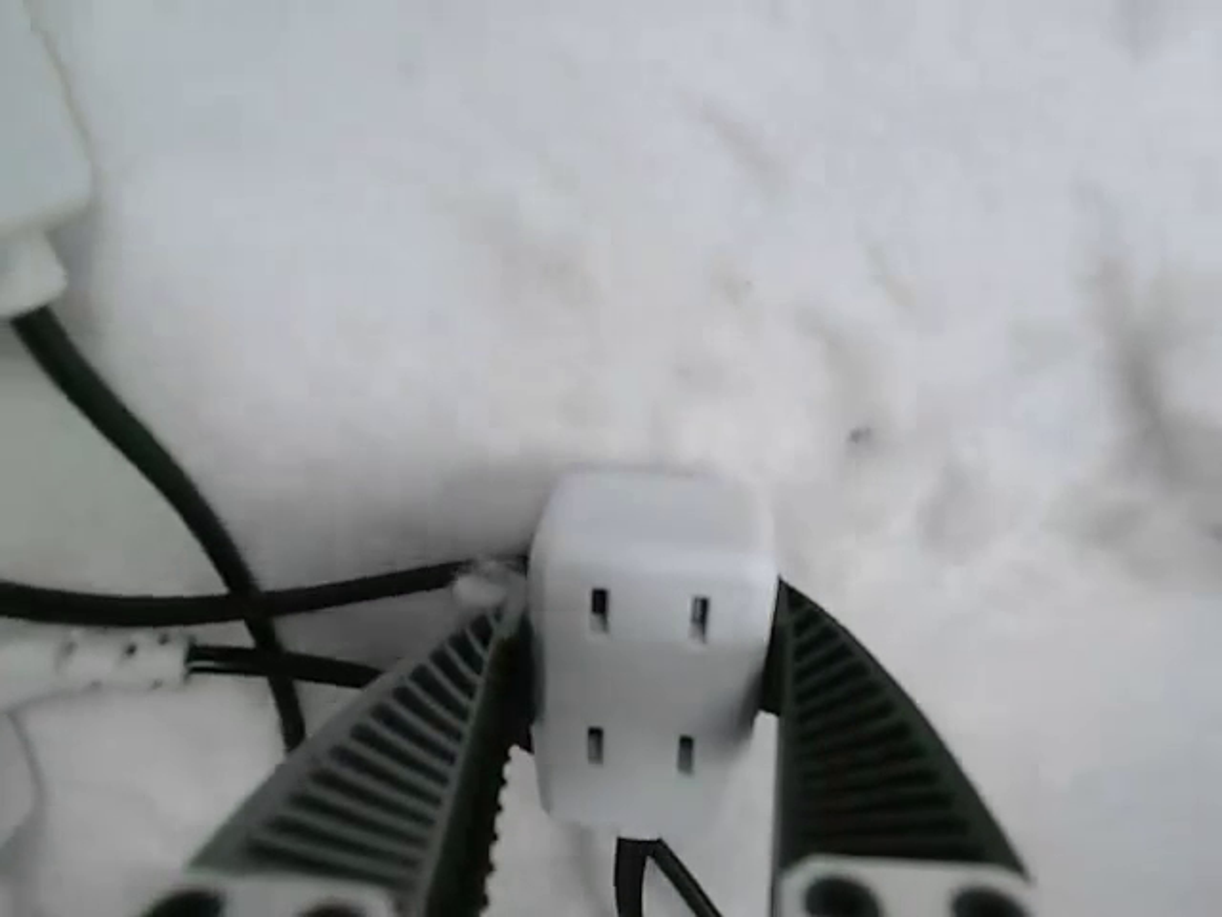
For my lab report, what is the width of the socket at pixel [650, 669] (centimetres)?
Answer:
Close to 3.1cm.
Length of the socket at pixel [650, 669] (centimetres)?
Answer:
5.4cm.
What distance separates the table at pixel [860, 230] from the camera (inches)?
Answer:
Its depth is about 4.7in.
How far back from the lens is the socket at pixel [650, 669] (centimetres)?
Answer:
It's 11.7cm away.
